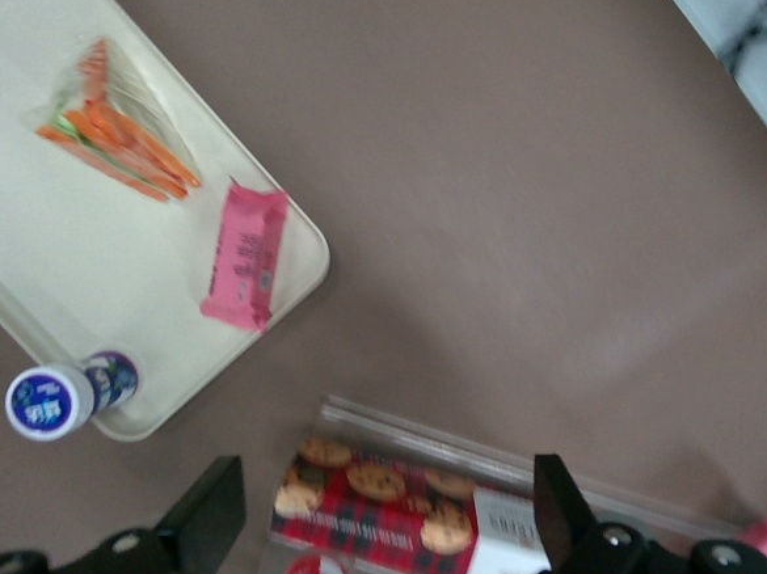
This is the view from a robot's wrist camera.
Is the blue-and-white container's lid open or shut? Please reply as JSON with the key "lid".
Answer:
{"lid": "shut"}
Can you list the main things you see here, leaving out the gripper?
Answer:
tray, bagged orange food, pink packet, blue-and-white container, cookie package
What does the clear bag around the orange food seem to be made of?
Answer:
thin clear plastic
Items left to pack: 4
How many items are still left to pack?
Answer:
4 items
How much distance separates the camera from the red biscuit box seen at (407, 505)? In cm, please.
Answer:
Estimated at 37.1 cm.
